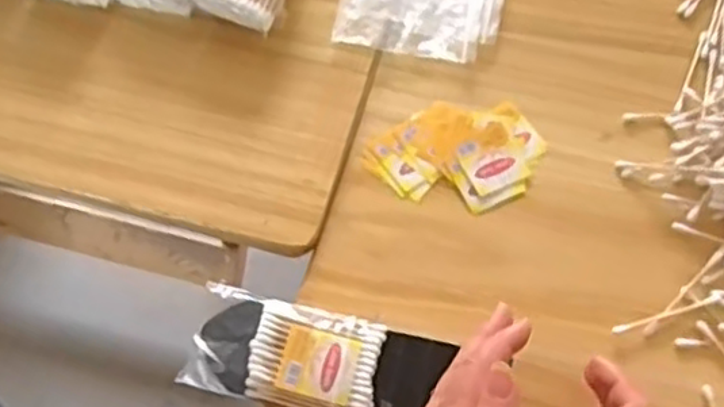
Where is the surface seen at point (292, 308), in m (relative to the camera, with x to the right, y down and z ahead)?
(-0.042, 0.064, 0.504)

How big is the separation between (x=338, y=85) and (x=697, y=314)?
26.8cm

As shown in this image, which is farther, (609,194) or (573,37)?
(573,37)

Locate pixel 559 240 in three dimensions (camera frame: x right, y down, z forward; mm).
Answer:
(123, 23, 535)

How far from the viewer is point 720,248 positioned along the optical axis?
0.528 m

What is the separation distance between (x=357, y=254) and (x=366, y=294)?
1.03 inches

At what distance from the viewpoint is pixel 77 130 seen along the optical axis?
0.564 meters

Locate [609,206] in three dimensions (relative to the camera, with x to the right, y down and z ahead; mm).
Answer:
(157, 2, 546)

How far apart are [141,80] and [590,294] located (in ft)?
1.088

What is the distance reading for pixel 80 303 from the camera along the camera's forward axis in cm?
99.2

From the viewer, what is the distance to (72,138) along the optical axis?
56.0cm

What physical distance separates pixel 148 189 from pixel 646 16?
1.212ft

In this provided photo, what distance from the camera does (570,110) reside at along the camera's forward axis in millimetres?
580

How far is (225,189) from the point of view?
0.542m

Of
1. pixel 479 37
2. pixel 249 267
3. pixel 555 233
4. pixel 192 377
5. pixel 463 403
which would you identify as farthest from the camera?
pixel 249 267

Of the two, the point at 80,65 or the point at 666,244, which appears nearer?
the point at 666,244

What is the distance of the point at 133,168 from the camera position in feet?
1.806

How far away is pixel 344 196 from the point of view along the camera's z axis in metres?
0.544

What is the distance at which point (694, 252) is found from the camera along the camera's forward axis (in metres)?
0.529

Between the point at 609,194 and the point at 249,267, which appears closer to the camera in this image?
the point at 609,194

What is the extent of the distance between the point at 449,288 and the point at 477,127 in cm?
11.4

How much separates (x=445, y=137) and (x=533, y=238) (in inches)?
3.48

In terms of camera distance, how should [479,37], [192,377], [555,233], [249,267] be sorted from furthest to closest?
[249,267], [479,37], [555,233], [192,377]
